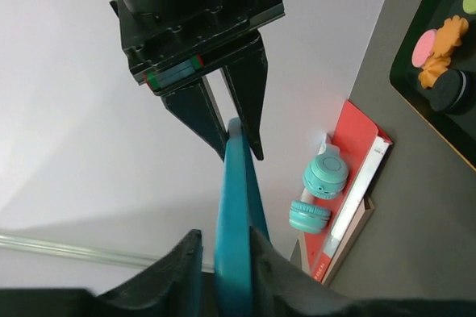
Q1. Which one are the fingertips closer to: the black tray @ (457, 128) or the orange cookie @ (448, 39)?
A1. The black tray

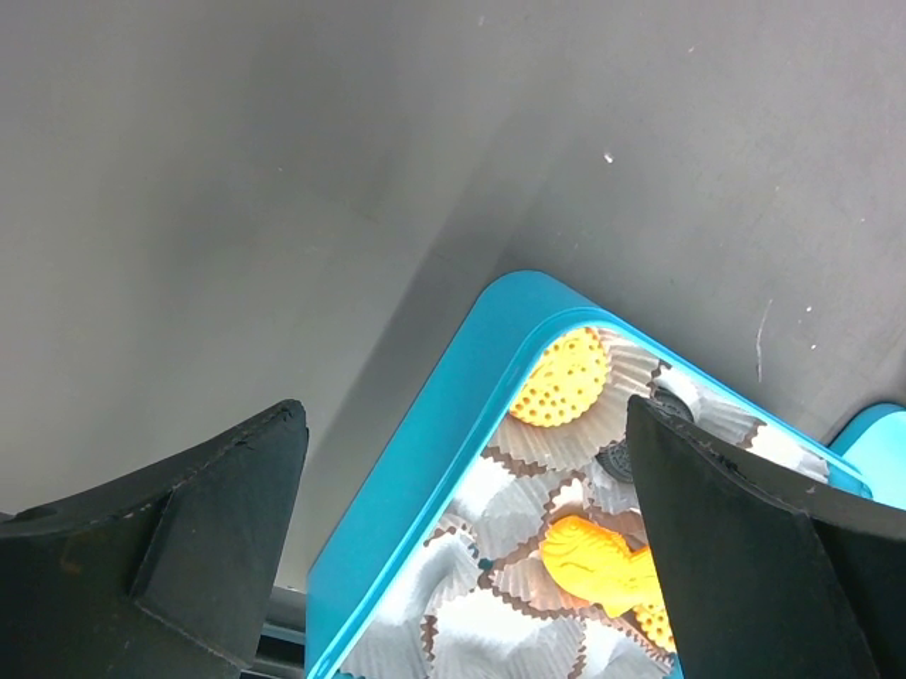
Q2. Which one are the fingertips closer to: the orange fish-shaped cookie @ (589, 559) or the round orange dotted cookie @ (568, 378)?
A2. The round orange dotted cookie

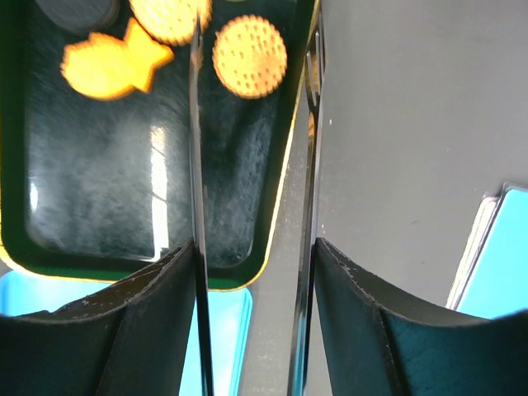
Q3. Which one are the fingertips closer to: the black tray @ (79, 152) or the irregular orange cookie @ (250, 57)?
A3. The irregular orange cookie

